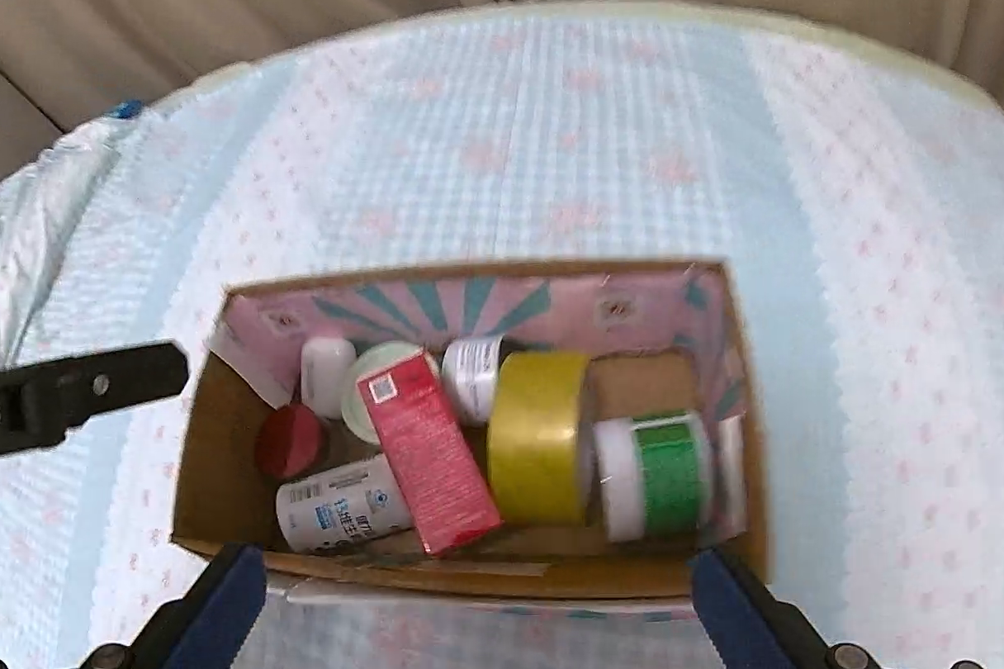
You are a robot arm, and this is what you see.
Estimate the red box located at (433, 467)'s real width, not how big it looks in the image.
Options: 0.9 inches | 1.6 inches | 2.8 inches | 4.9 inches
1.6 inches
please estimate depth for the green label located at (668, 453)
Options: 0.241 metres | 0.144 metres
0.241 metres
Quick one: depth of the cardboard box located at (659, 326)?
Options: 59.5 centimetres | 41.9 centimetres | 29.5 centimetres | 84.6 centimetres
29.5 centimetres
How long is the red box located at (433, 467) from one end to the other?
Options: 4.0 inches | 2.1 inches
4.0 inches
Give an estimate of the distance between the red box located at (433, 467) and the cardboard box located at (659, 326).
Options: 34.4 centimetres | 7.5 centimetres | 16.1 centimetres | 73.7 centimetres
16.1 centimetres
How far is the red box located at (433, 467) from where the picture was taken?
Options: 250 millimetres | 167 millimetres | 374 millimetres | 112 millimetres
250 millimetres
